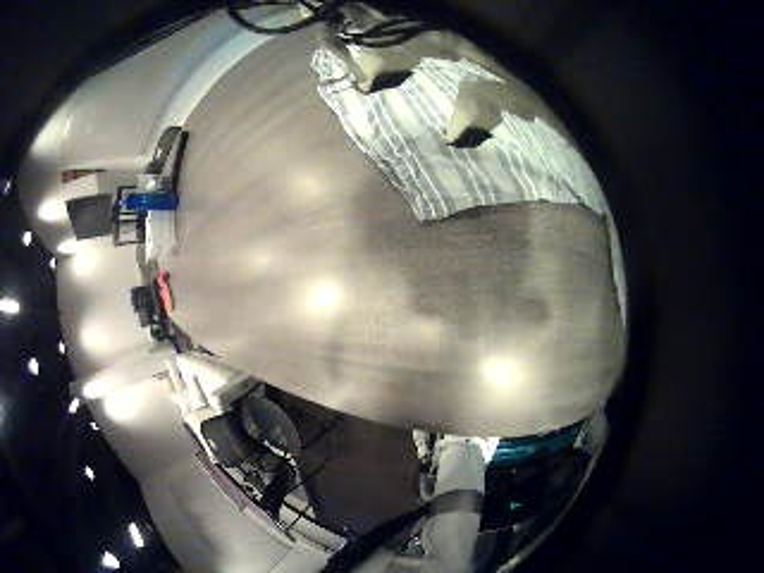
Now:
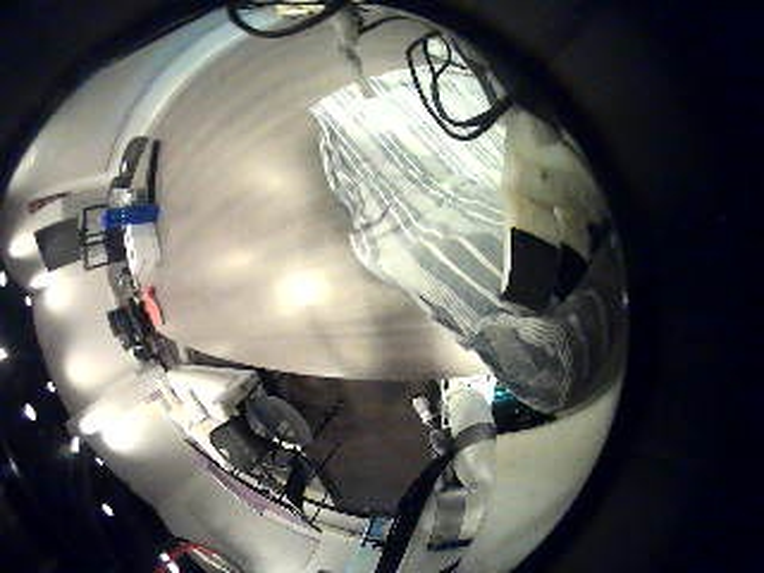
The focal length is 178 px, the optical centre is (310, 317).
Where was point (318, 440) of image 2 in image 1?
[308, 452]
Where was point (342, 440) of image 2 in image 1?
[334, 456]
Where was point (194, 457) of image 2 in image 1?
[189, 441]
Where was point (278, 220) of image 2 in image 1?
[282, 223]
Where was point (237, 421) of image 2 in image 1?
[231, 417]
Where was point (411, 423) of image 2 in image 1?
[407, 455]
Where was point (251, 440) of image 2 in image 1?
[241, 438]
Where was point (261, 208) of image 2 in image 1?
[268, 208]
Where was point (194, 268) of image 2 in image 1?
[204, 262]
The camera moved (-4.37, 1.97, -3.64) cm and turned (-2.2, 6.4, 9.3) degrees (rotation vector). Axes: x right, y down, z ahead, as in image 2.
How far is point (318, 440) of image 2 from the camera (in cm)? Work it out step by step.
Same point in image 1: (308, 452)
Lens distortion: too large to triangulate
Depth by eye ≈ 185.1 cm
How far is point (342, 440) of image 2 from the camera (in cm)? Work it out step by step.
Same point in image 1: (334, 456)
Lens distortion: too large to triangulate
Depth by eye ≈ 167.5 cm
